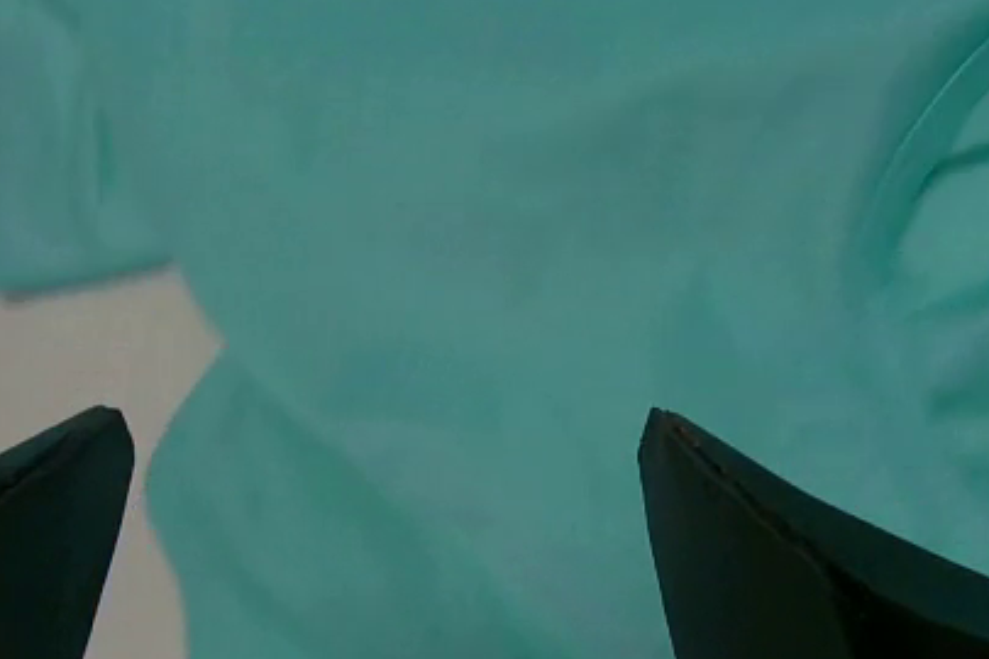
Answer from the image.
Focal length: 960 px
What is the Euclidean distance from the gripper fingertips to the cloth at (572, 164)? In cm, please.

17.5 cm

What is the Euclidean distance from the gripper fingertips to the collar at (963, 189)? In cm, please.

18.9 cm

